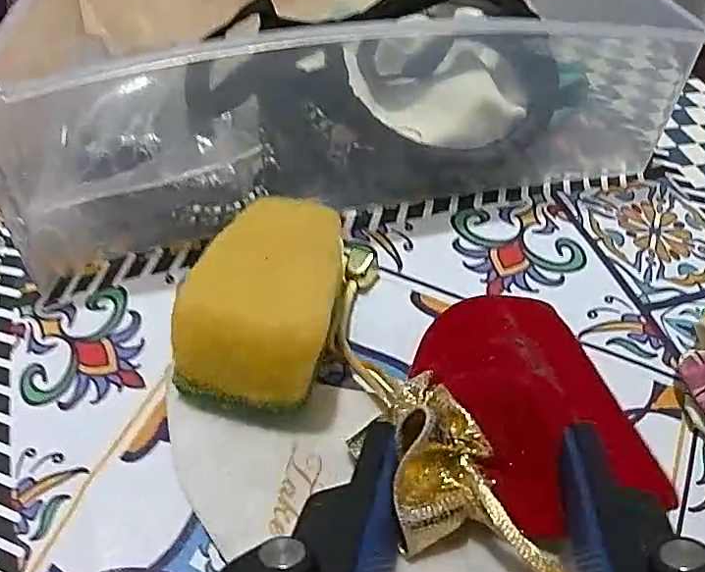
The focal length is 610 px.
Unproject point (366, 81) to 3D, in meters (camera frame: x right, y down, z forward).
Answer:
(0.003, -0.061, 0.174)

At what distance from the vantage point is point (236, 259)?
15.4cm

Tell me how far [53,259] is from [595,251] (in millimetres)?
192

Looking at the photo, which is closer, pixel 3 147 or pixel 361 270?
pixel 3 147

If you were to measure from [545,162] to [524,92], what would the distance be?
3.9 cm

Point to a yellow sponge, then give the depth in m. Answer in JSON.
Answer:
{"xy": [257, 312], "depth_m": 0.142}

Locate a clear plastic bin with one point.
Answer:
(327, 144)

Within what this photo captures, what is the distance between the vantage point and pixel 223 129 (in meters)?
0.173

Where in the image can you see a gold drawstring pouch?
(436,479)

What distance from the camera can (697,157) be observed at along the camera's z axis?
25.5 cm

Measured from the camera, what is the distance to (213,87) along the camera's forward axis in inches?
6.34

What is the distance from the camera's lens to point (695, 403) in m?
0.158

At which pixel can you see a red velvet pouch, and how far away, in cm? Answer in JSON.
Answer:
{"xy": [534, 399], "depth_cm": 12.1}

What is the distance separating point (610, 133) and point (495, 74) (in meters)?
0.065

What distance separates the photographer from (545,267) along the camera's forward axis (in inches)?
7.94

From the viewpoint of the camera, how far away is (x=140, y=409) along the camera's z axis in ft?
0.542

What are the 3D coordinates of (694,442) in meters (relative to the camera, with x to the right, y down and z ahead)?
(0.099, 0.047, 0.153)

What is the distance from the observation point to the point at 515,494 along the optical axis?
11.2 centimetres

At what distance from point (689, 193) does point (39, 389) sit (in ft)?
0.874

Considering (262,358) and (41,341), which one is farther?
(41,341)

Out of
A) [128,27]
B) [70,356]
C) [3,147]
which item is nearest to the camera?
[3,147]
